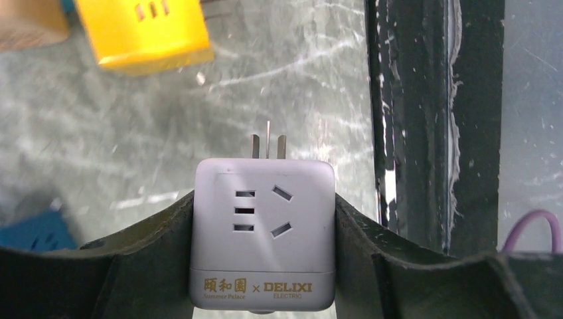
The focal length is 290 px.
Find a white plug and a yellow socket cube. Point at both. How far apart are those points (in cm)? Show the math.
White plug: pixel (263, 264), depth ≈ 10.4 cm
Yellow socket cube: pixel (147, 33), depth ≈ 14.9 cm
Gap in the image plane ≈ 12.2 cm
Depth gap = 14.9 - 10.4 = 4.5 cm
Straight-line distance = √(gap in the image plane² + depth gap²) = √(12.2² + 4.5²) = 13.0 cm
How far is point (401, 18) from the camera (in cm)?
23.0
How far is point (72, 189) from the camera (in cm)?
21.2
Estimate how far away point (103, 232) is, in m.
0.22
